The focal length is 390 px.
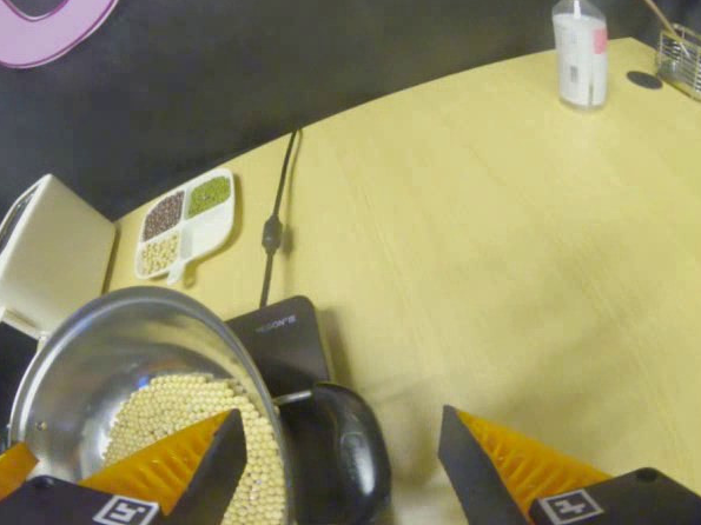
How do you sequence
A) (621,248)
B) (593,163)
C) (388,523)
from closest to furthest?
(388,523) < (621,248) < (593,163)

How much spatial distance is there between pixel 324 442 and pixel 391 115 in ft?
1.426

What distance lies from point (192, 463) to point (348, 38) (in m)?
0.503

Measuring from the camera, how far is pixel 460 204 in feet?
1.139

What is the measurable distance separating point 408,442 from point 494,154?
0.323 meters

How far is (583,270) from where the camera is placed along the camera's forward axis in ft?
0.876

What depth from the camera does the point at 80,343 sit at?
0.242 meters

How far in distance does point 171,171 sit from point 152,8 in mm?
286

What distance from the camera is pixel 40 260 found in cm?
33.6

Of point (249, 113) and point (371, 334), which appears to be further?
point (249, 113)

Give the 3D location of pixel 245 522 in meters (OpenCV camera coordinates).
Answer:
(-0.062, 0.181, 0.173)

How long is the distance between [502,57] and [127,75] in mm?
532

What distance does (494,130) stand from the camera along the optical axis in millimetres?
388

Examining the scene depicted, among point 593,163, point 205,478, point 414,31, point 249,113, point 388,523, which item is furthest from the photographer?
point 249,113

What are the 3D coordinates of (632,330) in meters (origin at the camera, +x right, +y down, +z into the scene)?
(0.214, 0.058, 0.225)

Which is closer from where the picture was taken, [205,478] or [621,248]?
[205,478]

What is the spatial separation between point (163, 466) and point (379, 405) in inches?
7.68

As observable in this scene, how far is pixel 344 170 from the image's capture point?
431 millimetres

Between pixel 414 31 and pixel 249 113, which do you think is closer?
pixel 414 31

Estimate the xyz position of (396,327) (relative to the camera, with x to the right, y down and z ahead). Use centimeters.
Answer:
(3.7, 6.0, 30.0)

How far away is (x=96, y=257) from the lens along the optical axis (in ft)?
1.450

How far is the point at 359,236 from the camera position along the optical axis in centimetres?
36.7

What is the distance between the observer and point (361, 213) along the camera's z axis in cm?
38.3
